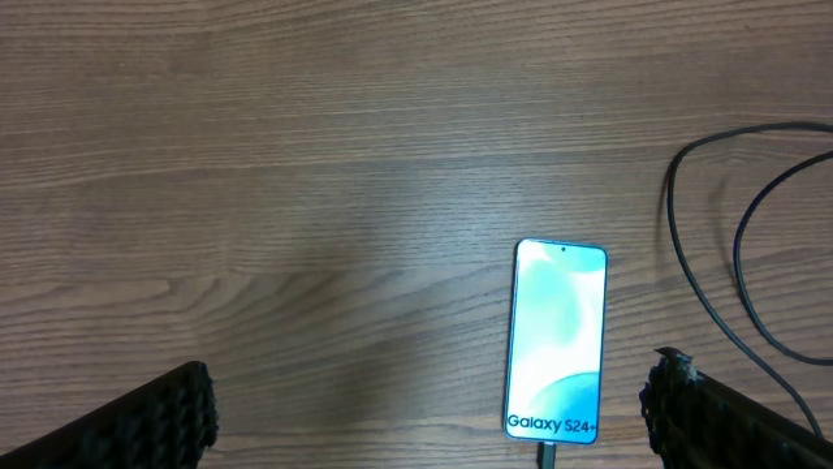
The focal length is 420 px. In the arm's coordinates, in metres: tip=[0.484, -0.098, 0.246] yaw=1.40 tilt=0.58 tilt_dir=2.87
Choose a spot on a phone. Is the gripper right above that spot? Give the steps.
Phone: pixel (556, 332)
Where the gripper would land: (394, 314)
Offset right in the image ~ 0.130 m
Offset up in the image ~ -0.013 m
Image right, in the arm's axes = (cos(yaw), sin(yaw)) = (cos(1.40), sin(1.40)) = (0.170, 0.985)
Image up, in the arm's axes = (-sin(yaw), cos(yaw)) = (-0.985, 0.170)
Move = offset right * image right + offset up * image up = 0.130 * (0.170, 0.985) + (-0.013) * (-0.985, 0.170) = (0.035, 0.126) m
Goal = tip + move = (0.484, -0.098) + (0.035, 0.126) = (0.519, 0.028) m
Length of the move = sqrt(0.035**2 + 0.126**2) = 0.131 m
Lined up (within 0.02 m)? 0.131 >= 0.02, so no
